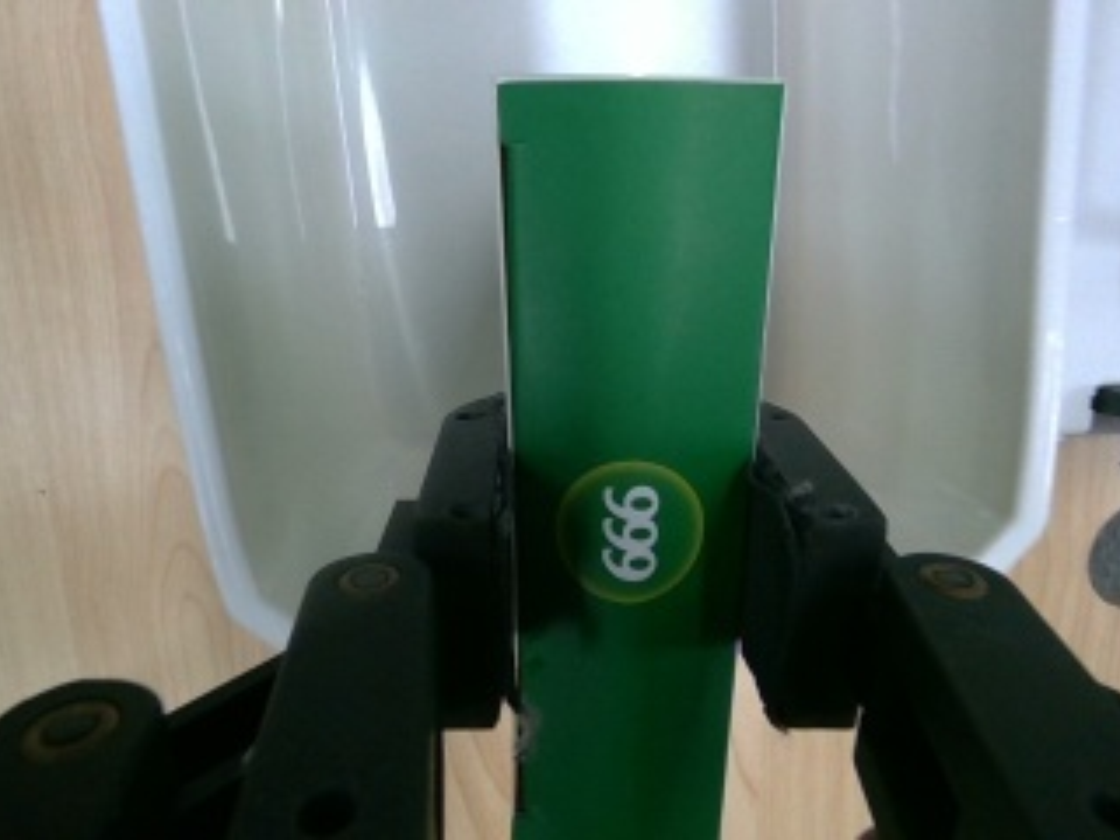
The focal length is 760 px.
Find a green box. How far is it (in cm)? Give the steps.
Location: (638, 316)
Edges: (516, 460), (750, 460)
Apparent size = 750 − 516 = 234 px
Real size ≈ 2.7 cm
Distance from the camera = focal length × real size ÷ apparent size = 760 × 2.7 ÷ 234 = 8.8 cm
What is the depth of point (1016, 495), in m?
0.163
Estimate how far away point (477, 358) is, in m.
0.273
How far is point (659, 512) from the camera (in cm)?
9.0
